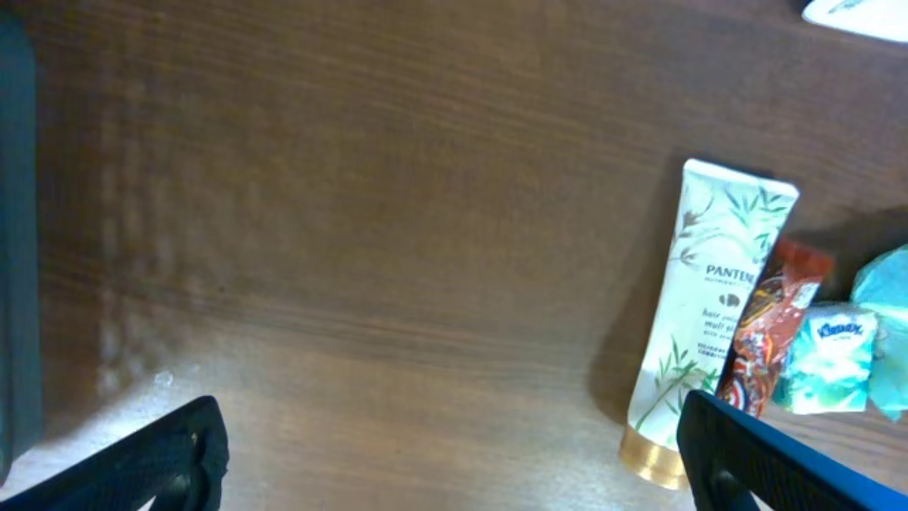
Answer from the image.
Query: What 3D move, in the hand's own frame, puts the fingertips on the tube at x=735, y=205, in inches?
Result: Right 7.1 inches / down 1.1 inches / forward 8.3 inches
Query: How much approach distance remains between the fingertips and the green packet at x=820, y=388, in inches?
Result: 6.8 inches
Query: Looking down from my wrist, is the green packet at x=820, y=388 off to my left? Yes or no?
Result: No
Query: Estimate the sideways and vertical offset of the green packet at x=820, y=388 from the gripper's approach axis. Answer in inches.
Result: Right 9.9 inches / down 5.8 inches
